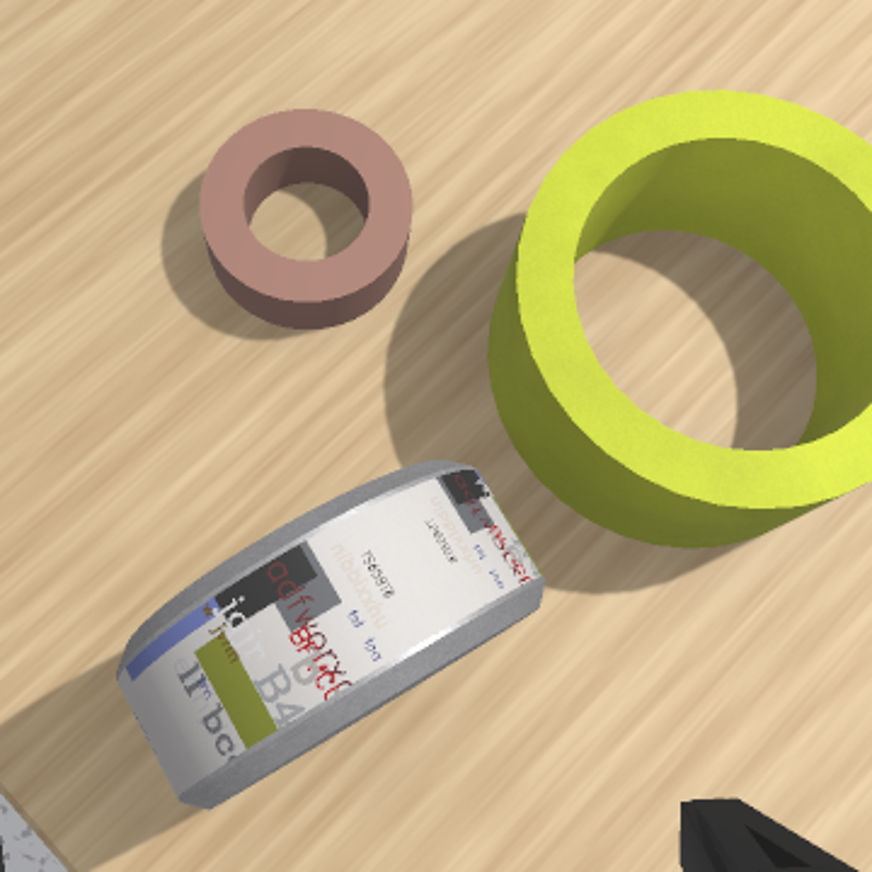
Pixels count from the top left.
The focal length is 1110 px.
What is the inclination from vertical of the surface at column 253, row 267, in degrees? 89
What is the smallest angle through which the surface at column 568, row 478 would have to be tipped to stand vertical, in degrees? 0
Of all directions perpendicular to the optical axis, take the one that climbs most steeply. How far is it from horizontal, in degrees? 17
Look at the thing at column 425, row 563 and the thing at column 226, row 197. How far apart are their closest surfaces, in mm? 56
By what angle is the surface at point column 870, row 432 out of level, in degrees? 0
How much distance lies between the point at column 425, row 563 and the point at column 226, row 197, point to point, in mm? 128
